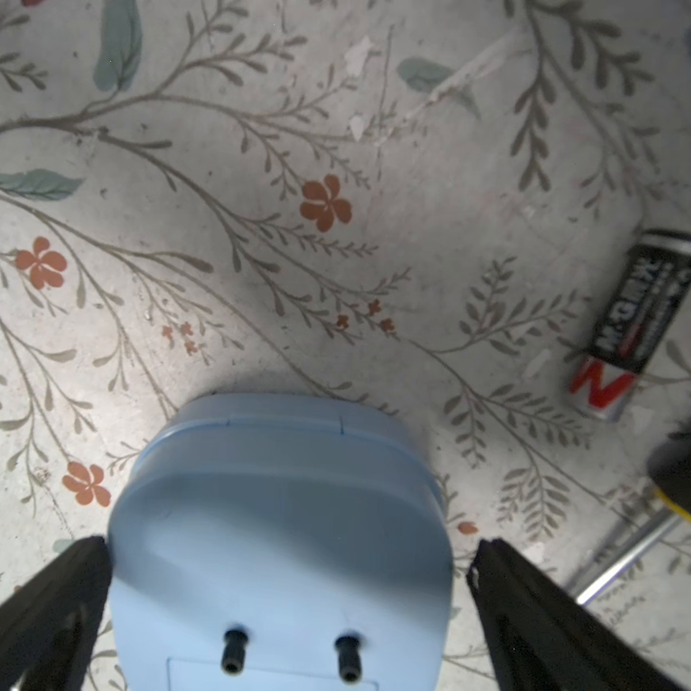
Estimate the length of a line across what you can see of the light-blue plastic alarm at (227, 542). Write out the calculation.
True size: about 8.2 cm
Edge pixels: (108, 542), (449, 542)
Size in pixels = 449 - 108 = 341 px
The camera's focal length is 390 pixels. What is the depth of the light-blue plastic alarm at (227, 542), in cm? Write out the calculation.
Depth = focal length * true size / size in pixels = 390 * 8.2 / 341 = 9.4 cm
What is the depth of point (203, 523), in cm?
9.1
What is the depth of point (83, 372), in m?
0.129
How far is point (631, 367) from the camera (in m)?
0.101
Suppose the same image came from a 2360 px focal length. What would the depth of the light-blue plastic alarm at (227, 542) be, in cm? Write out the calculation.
Depth = focal length * true size / size in pixels = 2360 * 8.2 / 341 = 56.8 cm
